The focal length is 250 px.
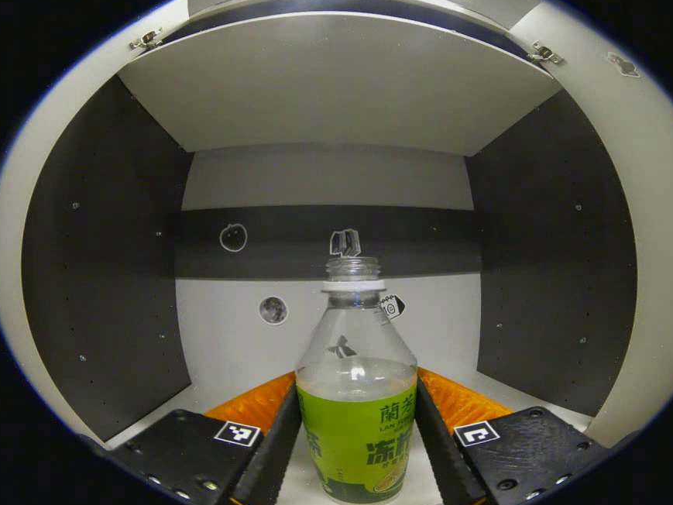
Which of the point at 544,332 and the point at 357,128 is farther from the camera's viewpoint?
the point at 357,128

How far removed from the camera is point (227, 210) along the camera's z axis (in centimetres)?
34.1

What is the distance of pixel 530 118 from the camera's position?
20.3 cm

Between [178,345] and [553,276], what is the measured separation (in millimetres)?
519

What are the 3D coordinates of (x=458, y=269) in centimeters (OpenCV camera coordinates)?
(19.1, 2.9, 36.3)

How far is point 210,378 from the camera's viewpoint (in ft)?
1.04

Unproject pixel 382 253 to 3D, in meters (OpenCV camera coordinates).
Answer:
(0.065, 0.002, 0.354)

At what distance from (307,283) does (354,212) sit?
0.13 metres

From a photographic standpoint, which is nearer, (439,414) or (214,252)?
(439,414)

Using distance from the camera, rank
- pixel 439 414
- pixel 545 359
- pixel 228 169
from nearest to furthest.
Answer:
pixel 439 414
pixel 545 359
pixel 228 169

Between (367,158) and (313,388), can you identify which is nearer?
(313,388)

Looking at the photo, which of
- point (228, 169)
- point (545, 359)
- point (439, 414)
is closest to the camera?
point (439, 414)

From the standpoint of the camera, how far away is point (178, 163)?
1.015ft

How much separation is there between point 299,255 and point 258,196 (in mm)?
117

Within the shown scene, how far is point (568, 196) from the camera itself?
173 millimetres

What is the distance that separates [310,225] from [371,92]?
217 millimetres

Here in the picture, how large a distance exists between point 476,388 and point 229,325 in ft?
1.30

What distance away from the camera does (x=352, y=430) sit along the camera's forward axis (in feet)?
0.29

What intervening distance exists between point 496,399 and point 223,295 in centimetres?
43.1

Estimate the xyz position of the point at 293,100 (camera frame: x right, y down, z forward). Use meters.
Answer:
(-0.059, -0.211, 0.251)

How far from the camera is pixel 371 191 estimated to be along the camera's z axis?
36.1 centimetres

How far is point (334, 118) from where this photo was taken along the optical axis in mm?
296

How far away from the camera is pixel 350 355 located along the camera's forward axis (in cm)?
10.2
